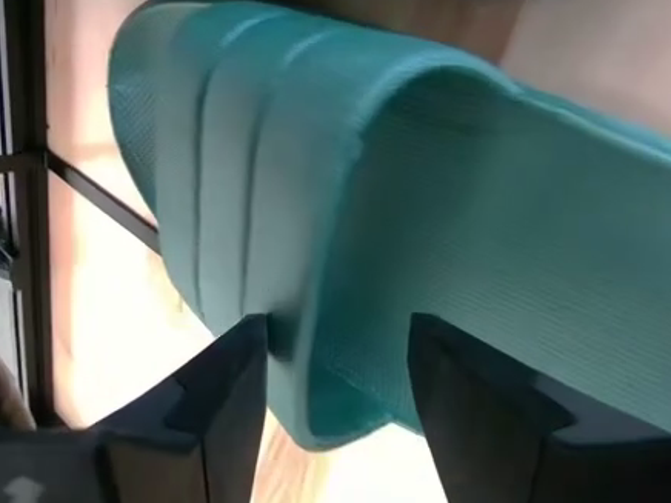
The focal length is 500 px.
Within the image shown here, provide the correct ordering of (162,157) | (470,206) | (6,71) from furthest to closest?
(6,71)
(162,157)
(470,206)

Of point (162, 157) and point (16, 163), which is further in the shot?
point (16, 163)

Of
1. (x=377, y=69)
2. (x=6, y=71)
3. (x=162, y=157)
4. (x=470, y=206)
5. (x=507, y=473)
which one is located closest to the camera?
(x=507, y=473)

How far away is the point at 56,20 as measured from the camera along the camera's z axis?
0.230 m

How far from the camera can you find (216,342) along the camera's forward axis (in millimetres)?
86

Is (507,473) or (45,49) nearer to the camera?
(507,473)

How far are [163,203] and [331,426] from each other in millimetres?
81

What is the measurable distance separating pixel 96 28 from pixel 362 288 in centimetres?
17.5

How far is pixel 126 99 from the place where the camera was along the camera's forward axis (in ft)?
0.511

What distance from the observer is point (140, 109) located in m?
0.152

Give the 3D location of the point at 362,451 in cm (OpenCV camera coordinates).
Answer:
(1.0, 7.6, 19.1)

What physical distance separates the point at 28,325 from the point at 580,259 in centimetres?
33.6

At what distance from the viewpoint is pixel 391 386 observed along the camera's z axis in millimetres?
140

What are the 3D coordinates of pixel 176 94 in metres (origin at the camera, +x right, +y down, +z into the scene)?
(-0.044, -0.043, 0.134)

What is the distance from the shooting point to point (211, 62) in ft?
0.403

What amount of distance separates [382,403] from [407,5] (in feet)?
0.362

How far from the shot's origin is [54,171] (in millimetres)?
269

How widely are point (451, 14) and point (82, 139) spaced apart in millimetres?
196

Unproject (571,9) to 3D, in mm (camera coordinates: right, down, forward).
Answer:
(53, -55, 116)

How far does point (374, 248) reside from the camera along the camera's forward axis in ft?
0.434

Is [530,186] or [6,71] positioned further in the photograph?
[6,71]

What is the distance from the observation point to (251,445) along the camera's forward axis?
85 millimetres

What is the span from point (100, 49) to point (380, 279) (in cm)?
17.2
